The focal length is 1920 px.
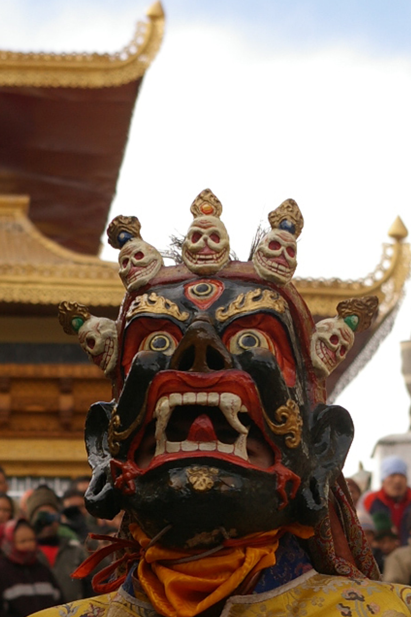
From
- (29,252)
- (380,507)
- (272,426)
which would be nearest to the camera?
(272,426)

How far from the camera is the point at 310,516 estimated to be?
3.54m

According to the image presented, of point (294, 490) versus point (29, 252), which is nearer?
point (294, 490)

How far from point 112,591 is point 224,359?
2.10ft

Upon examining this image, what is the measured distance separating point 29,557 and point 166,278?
517 cm

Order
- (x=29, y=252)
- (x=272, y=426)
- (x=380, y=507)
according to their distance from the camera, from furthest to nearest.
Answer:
(x=29, y=252)
(x=380, y=507)
(x=272, y=426)

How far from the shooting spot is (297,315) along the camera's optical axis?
3.69 m

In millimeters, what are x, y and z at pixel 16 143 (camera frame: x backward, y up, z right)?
(-20822, 1784, -2048)

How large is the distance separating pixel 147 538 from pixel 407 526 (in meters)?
6.24

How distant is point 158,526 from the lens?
3.43 metres

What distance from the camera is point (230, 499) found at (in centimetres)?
338

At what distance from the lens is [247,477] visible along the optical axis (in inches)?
134

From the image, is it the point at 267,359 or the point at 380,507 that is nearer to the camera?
the point at 267,359

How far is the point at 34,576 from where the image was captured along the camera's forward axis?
8.63 metres

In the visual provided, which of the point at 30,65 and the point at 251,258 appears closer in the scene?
the point at 251,258

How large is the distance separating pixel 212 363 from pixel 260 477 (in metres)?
0.23

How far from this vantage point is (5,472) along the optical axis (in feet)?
58.7

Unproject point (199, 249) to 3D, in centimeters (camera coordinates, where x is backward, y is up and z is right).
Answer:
(-370, 11, -1)

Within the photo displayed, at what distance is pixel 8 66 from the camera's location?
64.2ft

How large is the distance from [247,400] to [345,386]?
15.0 m

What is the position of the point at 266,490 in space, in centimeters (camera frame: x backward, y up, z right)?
(-343, -33, 11)

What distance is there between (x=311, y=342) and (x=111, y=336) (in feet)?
1.29

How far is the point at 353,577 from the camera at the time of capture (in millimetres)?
3622
